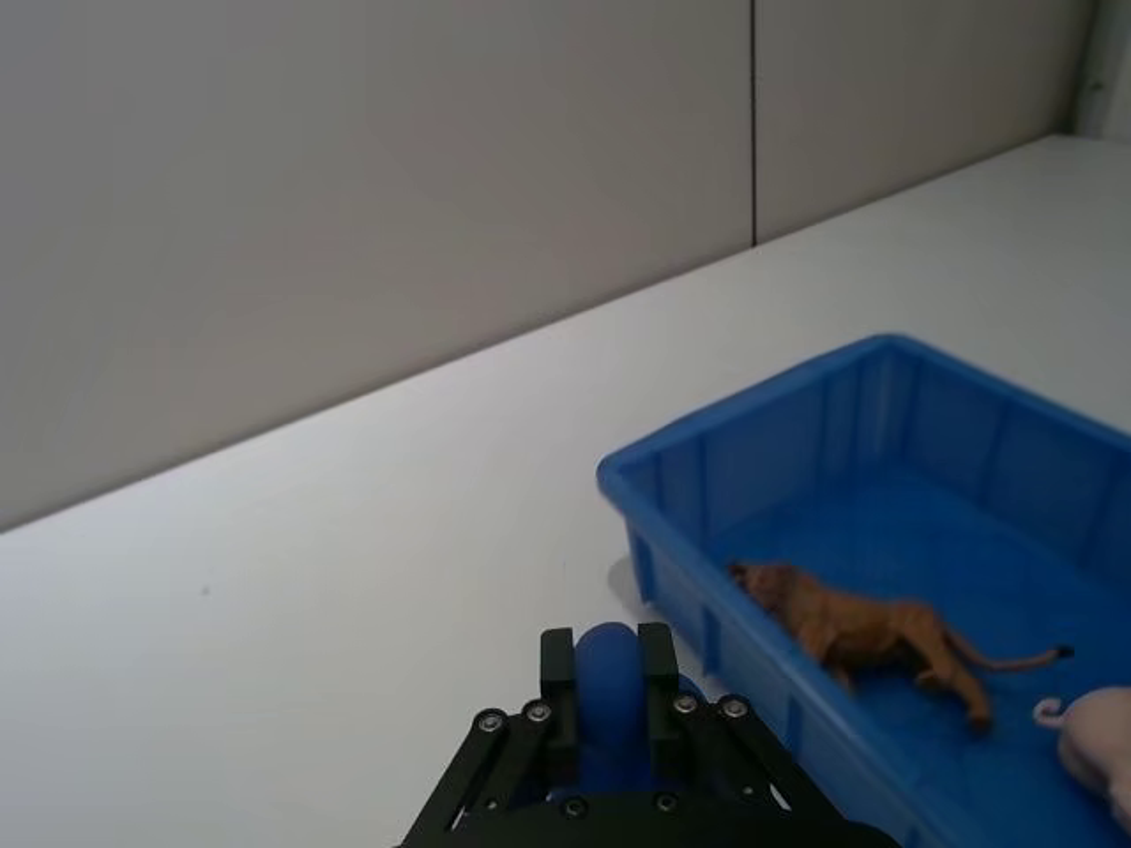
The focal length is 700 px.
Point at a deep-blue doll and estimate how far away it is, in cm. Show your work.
Position in the image: (610, 695)
Edge pixels: (580, 707), (643, 706)
Apparent size = √((643 - 580)² + (707 - 706)²) = 63 px
Real size ≈ 1.4 cm
Depth = focal length · real size / apparent size = 700 · 1.4 / 63 = 15.6 cm
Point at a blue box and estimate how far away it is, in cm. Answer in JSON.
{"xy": [672, 488], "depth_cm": 30.3}
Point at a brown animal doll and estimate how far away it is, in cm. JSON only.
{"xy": [875, 631], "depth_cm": 25.5}
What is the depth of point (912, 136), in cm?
67.0
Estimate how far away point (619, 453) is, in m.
0.291
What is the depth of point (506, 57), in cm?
45.5
